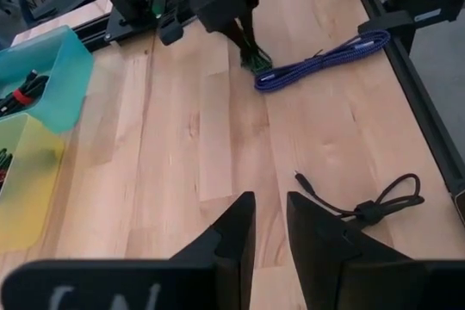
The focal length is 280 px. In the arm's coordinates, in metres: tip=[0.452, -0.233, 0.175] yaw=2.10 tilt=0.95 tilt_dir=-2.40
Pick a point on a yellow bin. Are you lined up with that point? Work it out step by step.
Yellow bin: at (6, 227)
Where the gripper would land, going straight down: (314, 279)
Error right in the picture ≈ -0.351 m
Error up in the picture ≈ 0.066 m
Picture right, in the arm's axes = (cos(yaw), sin(yaw)) = (cos(2.10), sin(2.10)) = (-0.505, 0.863)
Picture up, in the arm's axes = (-sin(yaw), cos(yaw)) = (-0.863, -0.505)
Move = error right * picture right + error up * picture up = -0.351 * (-0.505, 0.863) + 0.066 * (-0.863, -0.505) = (0.120, -0.336) m
Target = tip + move = (0.452, -0.233) + (0.120, -0.336) = (0.572, -0.569) m
Length of the move = sqrt(0.120^2 + (-0.336)^2) = 0.357 m
Lined up (within 0.02 m)? 0.357 >= 0.02, so no
